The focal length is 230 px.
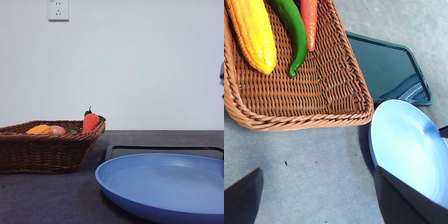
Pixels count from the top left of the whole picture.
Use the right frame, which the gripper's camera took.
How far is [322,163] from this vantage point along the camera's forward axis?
1.025 ft

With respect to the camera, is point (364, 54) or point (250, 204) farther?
point (364, 54)

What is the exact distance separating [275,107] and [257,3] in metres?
0.132

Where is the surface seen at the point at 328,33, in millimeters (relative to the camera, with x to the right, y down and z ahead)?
(-12, -125, 380)

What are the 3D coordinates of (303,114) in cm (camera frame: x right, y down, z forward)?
(-4.5, 0.4, 32.0)

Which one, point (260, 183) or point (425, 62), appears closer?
point (260, 183)

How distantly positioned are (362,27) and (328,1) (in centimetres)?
16.4

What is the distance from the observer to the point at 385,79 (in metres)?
0.489

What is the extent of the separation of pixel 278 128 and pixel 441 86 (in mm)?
522

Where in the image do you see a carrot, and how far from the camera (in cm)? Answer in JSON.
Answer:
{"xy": [309, 16], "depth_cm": 37.0}

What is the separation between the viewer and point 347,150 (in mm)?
348

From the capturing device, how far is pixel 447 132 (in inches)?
18.07

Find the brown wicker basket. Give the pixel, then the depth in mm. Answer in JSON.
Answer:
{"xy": [300, 103], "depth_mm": 325}

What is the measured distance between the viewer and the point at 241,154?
25.4 centimetres

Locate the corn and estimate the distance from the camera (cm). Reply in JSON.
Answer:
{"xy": [254, 29], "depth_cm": 27.9}

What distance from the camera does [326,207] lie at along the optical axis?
28.6cm

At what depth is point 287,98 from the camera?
1.035 feet

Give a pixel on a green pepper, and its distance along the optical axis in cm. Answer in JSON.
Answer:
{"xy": [291, 29], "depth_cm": 36.1}

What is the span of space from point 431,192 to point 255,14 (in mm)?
390

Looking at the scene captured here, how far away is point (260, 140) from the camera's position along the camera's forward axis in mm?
275

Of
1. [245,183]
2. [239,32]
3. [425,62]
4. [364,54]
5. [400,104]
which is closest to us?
[245,183]
